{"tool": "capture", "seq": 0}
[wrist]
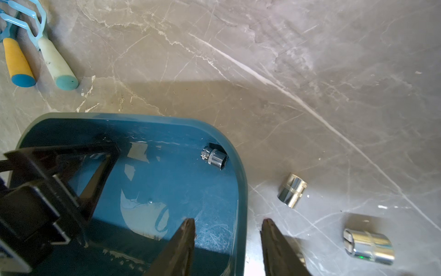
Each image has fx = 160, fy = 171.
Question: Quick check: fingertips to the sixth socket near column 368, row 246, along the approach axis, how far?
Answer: 11 millimetres.

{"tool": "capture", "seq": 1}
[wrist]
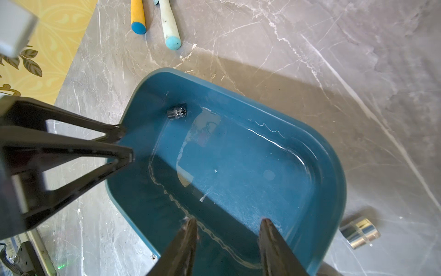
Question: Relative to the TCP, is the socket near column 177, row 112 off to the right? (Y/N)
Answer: N.

